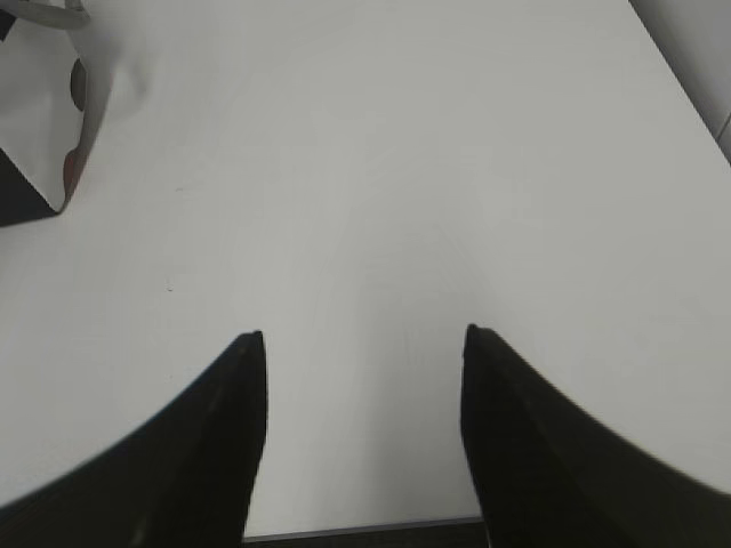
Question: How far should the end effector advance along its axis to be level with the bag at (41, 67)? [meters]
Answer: Around 0.364 m

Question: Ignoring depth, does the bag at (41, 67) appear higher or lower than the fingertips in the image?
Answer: Higher

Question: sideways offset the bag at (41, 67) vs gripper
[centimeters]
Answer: 24.2 cm to the left

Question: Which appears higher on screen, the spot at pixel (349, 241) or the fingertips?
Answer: The spot at pixel (349, 241)

